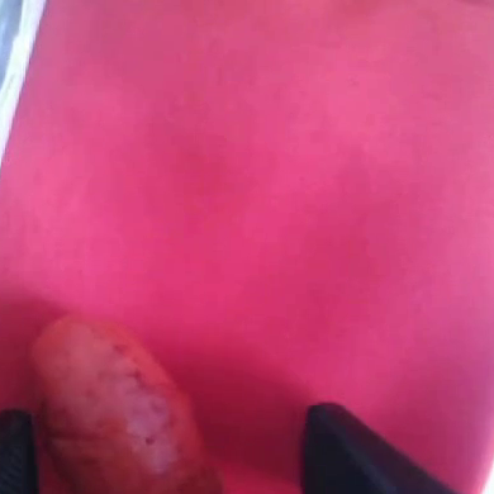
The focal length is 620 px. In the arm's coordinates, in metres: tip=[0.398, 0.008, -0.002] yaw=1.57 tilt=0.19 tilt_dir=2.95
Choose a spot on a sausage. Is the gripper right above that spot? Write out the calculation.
Sausage: pixel (126, 445)
Where the gripper would land: (169, 454)
Offset right in the image ≈ -0.008 m
Offset up in the image ≈ 0.008 m
Image right, in the arm's axes = (cos(yaw), sin(yaw)) = (cos(1.57), sin(1.57)) = (0.001, 1.000)
Image up, in the arm's axes = (-sin(yaw), cos(yaw)) = (-1.000, 0.001)
Move = offset right × image right + offset up × image up = -0.008 × (0.001, 1.000) + 0.008 × (-1.000, 0.001) = (-0.008, -0.008) m
Target = tip + move = (0.398, 0.008) + (-0.008, -0.008) = (0.390, 0.000) m
Length of the move = √((-0.008)² + (-0.008)²) = 0.011 m
Lined up (within 0.02 m)? 0.011 < 0.02, so yes
